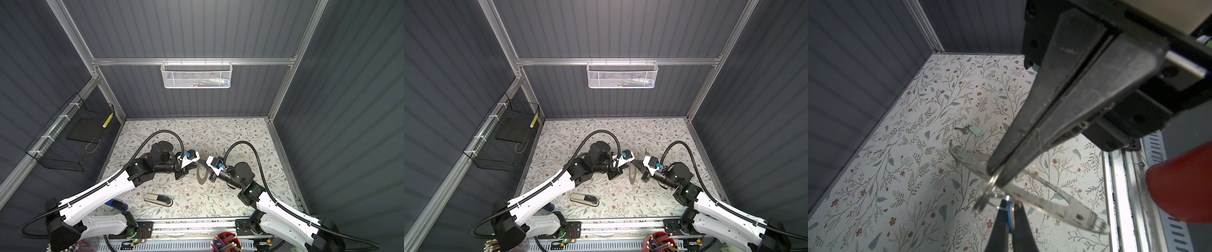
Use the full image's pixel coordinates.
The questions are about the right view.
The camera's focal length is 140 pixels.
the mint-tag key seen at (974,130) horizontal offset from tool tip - 10.3 cm to the left.
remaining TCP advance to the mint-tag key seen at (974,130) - 31.9 cm.
